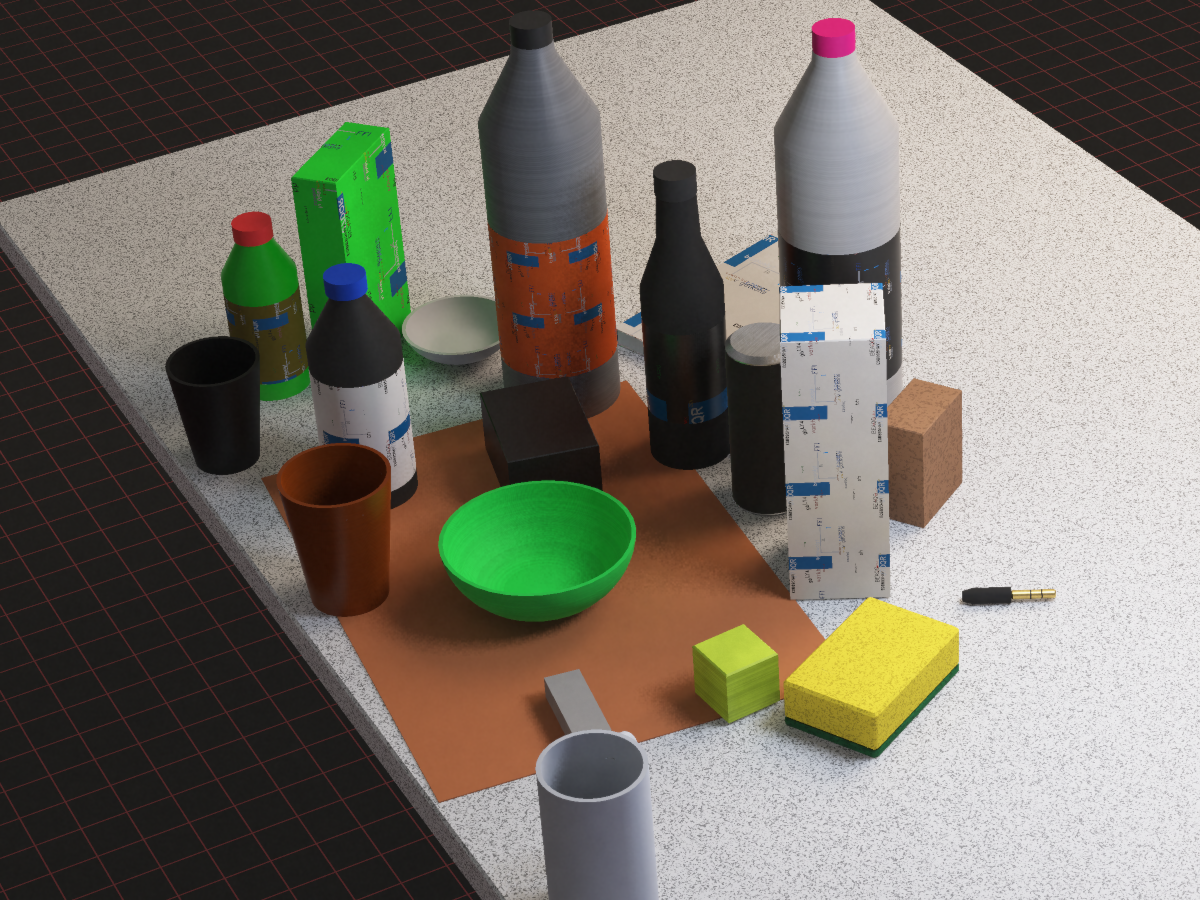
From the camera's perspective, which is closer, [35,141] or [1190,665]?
[1190,665]

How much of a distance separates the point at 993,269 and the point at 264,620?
1.10m

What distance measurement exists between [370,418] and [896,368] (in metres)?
0.39

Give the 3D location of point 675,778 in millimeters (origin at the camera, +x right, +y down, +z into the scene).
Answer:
(48, 209, 1993)

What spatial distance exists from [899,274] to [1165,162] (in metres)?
1.81

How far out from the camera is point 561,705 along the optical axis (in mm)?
2036

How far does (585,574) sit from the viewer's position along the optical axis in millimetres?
2173

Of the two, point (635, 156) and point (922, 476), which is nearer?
point (922, 476)

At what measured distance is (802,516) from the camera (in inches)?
82.68

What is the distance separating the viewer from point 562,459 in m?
2.22

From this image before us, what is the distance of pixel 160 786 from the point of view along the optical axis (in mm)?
3081

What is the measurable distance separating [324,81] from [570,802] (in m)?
2.64

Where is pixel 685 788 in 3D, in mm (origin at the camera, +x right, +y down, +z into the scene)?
(54, 214, 1985)

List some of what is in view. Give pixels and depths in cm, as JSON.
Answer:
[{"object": "bottle", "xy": [683, 330], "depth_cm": 221.3}, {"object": "bowl", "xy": [538, 548], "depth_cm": 219.6}]

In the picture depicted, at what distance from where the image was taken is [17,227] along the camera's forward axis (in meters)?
2.65

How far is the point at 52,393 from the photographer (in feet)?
12.14

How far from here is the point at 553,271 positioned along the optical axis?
7.443ft

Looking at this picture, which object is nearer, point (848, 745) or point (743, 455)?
point (848, 745)
